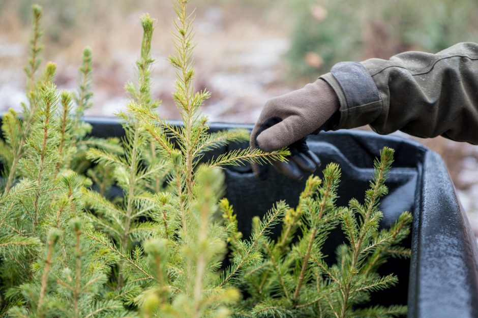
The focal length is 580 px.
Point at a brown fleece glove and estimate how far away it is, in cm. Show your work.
Position in the image: (295, 126)
Opposite edges: (260, 178), (325, 82)
Size in the image = √((325 − 260)² + (178 − 82)²) = 116 px
Physical size ≈ 18.0 cm
Distance from the camera = focal length × physical size / size in the image = 580 × 18.0 / 116 = 90.0 cm
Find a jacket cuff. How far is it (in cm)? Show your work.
Position in the image: (354, 94)
Opposite edges: (342, 62), (365, 124)
Size in the image = √((365 − 342)² + (124 − 62)²) = 66 px
Physical size ≈ 10.4 cm
Distance from the camera = focal length × physical size / size in the image = 580 × 10.4 / 66 = 91.4 cm
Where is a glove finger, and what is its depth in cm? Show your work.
Position in the image: (279, 135)
Opposite edges: (258, 145), (297, 127)
Size in the image = √((297 − 258)² + (145 − 127)²) = 43 px
Physical size ≈ 6.4 cm
Distance from the camera = focal length × physical size / size in the image = 580 × 6.4 / 43 = 86.3 cm
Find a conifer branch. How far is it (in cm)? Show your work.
Position in the image: (254, 243)
Opposite edges: (220, 286), (284, 202)
Size in the image = √((284 − 220)² + (286 − 202)²) = 106 px
Physical size ≈ 15.0 cm
Distance from the camera = focal length × physical size / size in the image = 580 × 15.0 / 106 = 82.1 cm
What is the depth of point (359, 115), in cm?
91.3
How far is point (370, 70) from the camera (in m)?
0.929
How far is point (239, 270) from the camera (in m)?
0.824
